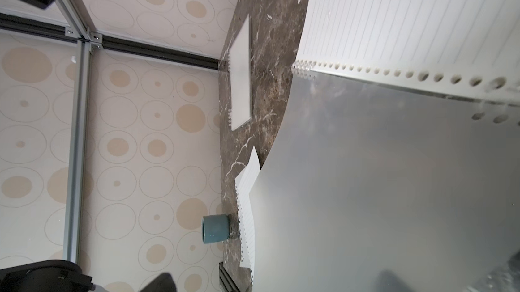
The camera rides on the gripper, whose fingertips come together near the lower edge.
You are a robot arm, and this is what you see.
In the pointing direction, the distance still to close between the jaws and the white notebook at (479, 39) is 0.065 meters.
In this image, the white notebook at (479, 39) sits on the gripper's right.
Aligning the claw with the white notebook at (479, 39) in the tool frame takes 0.107 meters right and 0.094 meters up.
